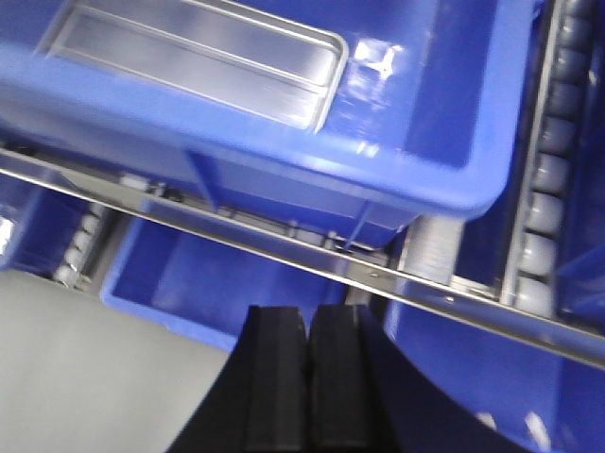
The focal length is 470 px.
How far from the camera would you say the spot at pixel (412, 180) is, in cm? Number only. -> 18.9
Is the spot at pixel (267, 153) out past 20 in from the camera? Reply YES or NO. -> NO
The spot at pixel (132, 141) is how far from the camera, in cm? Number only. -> 24.4
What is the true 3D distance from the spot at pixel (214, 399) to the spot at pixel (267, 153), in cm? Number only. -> 12.3
